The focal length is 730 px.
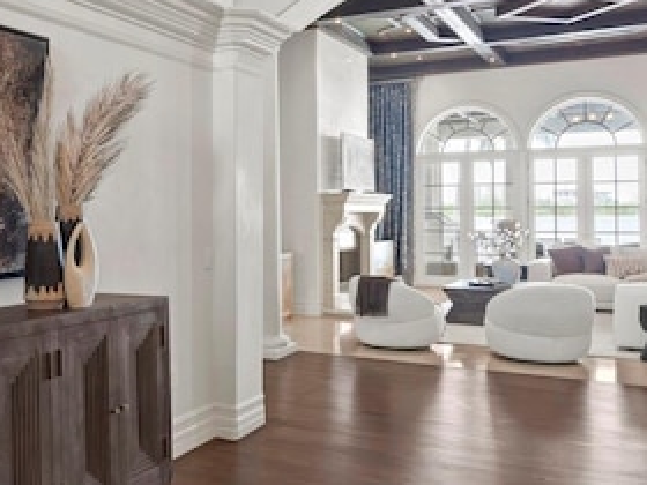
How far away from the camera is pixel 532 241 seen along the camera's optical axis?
12.4m

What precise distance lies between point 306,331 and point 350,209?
7.00 ft

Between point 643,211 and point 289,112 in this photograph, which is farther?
point 643,211

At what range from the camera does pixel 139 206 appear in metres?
3.77

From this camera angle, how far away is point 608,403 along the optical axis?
573 cm

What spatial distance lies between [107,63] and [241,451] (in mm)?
2305

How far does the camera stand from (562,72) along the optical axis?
475 inches

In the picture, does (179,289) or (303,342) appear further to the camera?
(303,342)

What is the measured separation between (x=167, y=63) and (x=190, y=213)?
0.88 m

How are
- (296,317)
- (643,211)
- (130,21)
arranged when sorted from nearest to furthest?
1. (130,21)
2. (296,317)
3. (643,211)

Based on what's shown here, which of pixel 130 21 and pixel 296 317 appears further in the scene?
pixel 296 317

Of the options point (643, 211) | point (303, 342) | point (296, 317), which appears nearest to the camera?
point (303, 342)

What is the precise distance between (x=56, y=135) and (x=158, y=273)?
110cm

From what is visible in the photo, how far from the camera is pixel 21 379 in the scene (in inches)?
95.3

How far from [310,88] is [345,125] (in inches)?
38.1

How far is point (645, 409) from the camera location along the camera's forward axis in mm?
5577

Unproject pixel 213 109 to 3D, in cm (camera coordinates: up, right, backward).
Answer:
(80, -67, -435)

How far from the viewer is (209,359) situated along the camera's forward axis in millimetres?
4499

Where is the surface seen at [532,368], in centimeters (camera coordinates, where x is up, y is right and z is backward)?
(-104, 169, -674)

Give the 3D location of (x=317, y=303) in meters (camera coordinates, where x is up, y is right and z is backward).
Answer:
(-0.78, -0.13, -9.70)

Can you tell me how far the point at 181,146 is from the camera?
13.6 feet

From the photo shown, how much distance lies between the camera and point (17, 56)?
112 inches

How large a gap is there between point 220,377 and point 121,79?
1948 millimetres
